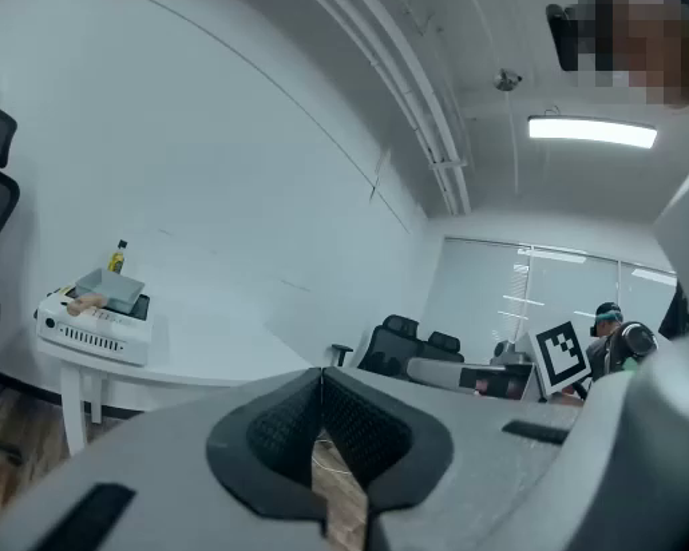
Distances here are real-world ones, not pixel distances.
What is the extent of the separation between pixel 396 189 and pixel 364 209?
0.64 m

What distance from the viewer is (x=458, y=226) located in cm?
258.0

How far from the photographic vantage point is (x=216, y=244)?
3.048ft

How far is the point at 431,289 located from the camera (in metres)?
2.59

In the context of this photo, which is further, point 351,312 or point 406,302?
point 406,302

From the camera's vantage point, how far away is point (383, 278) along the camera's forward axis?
7.090 feet

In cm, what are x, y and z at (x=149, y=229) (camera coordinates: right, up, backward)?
(-90.1, 21.5, -67.4)

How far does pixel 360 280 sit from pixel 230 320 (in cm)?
119.0

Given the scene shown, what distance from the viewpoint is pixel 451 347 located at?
2.06 meters

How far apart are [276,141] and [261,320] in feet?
3.76

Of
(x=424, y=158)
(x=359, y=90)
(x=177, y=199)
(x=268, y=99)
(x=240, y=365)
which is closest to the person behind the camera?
(x=240, y=365)

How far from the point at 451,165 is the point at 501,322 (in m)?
1.78

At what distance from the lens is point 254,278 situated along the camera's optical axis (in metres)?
1.13

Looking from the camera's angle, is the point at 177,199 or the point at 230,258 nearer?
the point at 177,199

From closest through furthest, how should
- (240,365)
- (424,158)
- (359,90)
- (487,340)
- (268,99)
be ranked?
(240,365) < (268,99) < (359,90) < (487,340) < (424,158)

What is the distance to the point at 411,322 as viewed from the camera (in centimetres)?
188.2

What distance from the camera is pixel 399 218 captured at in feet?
7.29

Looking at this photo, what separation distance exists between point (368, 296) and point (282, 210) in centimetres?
120.8

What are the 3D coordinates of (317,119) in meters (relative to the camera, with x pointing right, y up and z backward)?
(-0.166, 1.137, -1.240)

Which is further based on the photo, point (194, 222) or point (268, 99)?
point (268, 99)

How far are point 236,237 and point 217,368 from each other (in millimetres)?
741

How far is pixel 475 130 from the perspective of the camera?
213.0cm

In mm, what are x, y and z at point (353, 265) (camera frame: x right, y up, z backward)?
(83, 88, -1775)
